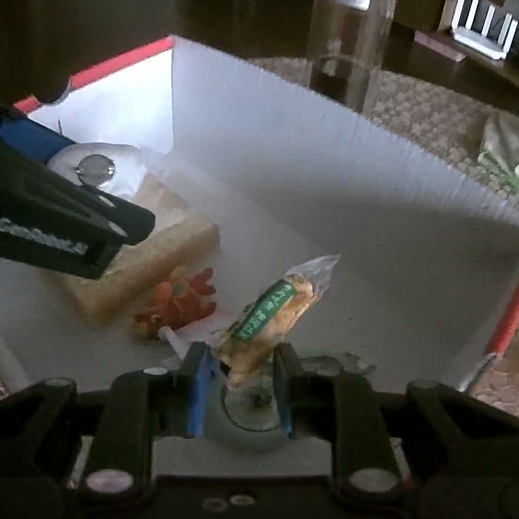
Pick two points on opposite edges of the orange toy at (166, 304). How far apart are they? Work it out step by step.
Real span ≈ 5.1 cm
Opposite edges: (133, 320), (212, 284)
Span in pixels = √((212 - 133)² + (320 - 284)²) = 87 px
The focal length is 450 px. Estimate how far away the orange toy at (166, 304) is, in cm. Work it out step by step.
Depth = focal length · real span / span in pixels = 450 · 5.1 / 87 = 26.4 cm
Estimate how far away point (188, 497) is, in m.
0.054
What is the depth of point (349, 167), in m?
0.259
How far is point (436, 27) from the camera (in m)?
1.524
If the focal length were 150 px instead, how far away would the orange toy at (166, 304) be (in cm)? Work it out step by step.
Depth = focal length · real span / span in pixels = 150 · 5.1 / 87 = 8.8 cm
